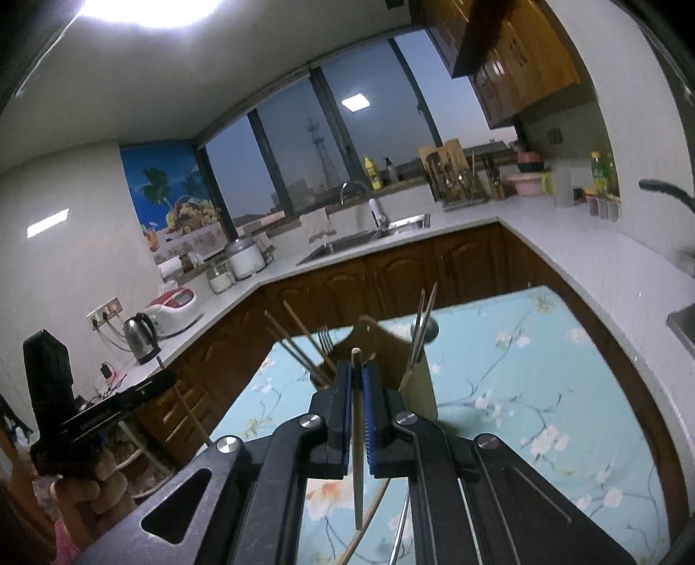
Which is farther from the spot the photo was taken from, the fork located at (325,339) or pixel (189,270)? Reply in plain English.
Pixel (189,270), I'd say.
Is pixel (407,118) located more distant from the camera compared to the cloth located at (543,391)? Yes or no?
Yes.
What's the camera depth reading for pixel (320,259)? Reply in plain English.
It's 149.6 cm away.
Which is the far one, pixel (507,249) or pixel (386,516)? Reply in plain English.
That's pixel (507,249).
